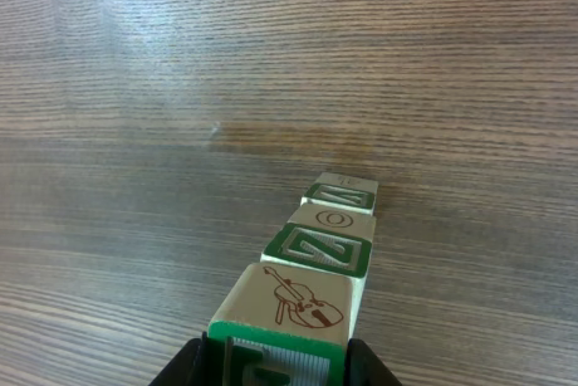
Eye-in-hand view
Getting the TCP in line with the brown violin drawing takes 0.8 centimetres right and 1.1 centimetres up.
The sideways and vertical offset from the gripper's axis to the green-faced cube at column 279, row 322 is 0.1 centimetres right and 1.2 centimetres up.
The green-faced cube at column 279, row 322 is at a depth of 8.9 centimetres.
